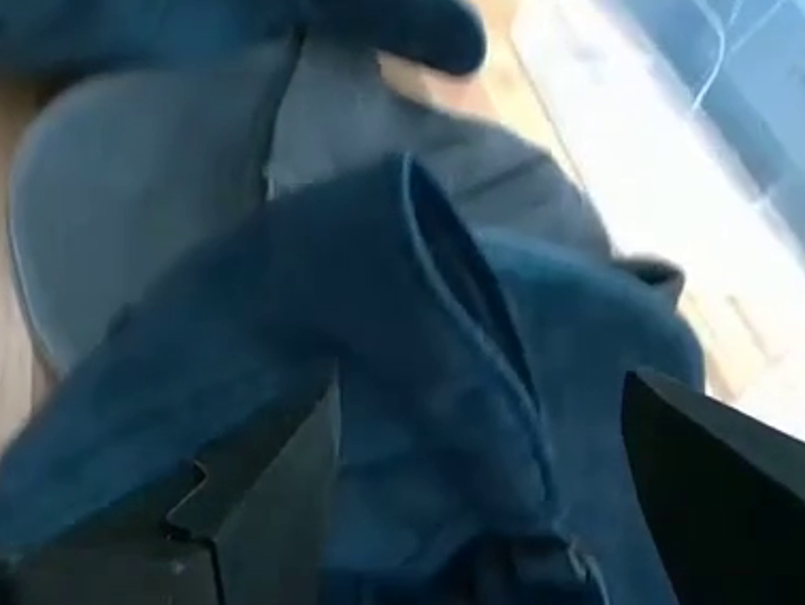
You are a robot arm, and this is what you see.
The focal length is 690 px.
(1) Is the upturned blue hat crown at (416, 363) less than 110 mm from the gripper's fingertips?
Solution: yes
